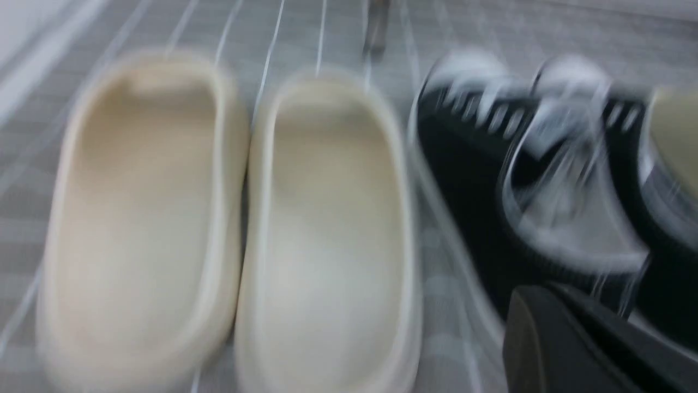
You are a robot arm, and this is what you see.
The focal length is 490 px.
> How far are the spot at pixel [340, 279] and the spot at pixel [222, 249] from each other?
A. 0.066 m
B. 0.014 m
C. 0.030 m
A.
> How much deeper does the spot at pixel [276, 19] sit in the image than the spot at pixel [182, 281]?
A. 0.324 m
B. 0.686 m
A.
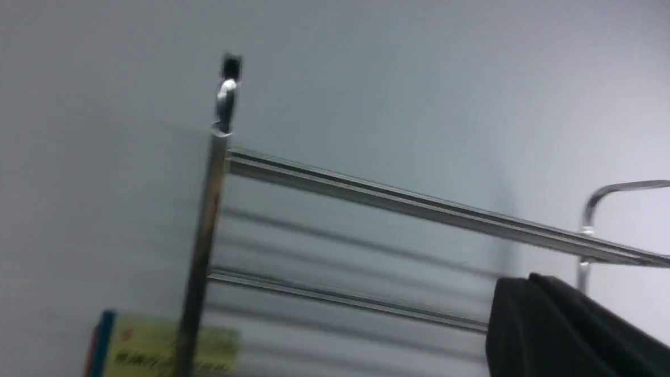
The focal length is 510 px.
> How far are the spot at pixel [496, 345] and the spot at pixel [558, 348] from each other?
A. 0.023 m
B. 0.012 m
A.
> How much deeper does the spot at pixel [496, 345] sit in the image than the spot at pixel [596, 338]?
0.021 m
